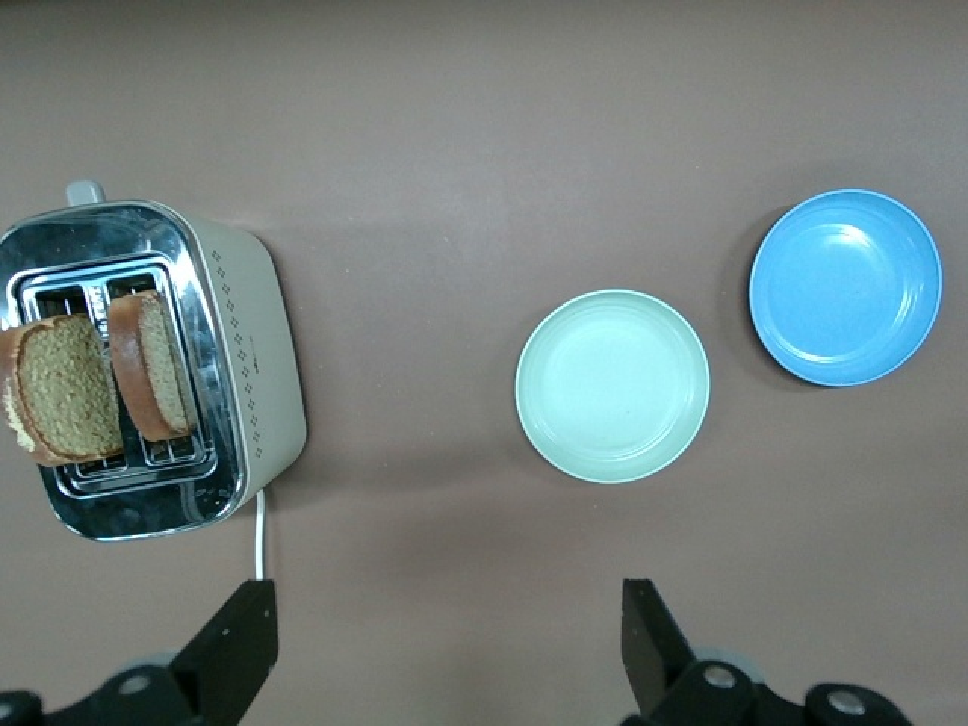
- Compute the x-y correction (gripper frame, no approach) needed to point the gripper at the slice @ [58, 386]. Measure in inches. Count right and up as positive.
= -11.4, 1.1
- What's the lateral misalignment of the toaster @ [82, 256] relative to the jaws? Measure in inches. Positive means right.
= -11.0
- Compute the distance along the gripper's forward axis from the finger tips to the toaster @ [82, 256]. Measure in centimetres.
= 26.0
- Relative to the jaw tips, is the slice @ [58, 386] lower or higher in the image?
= higher
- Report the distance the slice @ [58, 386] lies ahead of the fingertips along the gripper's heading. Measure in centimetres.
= 24.3
